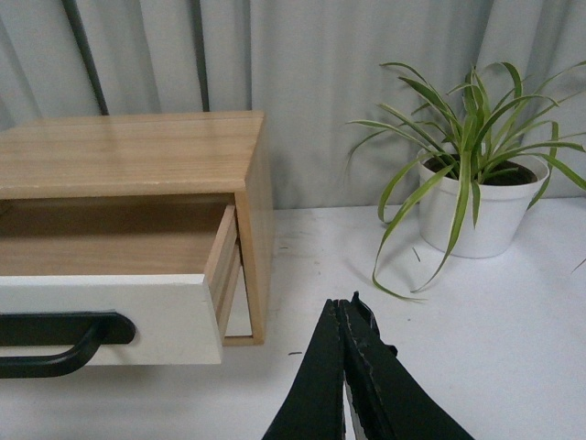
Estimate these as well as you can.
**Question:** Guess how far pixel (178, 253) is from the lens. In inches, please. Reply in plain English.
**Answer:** Seen from the camera, pixel (178, 253) lies at a depth of 14.3 inches.

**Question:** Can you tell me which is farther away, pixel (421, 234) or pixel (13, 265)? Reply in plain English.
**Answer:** Given pixel (421, 234) and pixel (13, 265), the farther one from the lens is pixel (421, 234).

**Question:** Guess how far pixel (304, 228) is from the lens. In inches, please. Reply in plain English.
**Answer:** Pixel (304, 228) is at a depth of 25.8 inches.

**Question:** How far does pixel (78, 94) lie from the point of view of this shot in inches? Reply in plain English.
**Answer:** The estimated depth of pixel (78, 94) from the camera is 22.1 inches.

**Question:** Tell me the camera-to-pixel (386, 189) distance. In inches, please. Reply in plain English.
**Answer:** Relative to the camera, pixel (386, 189) sits at a depth of 22.4 inches.

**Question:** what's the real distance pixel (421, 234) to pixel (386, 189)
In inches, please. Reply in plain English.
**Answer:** The distance from pixel (421, 234) to pixel (386, 189) is 4.5 inches.

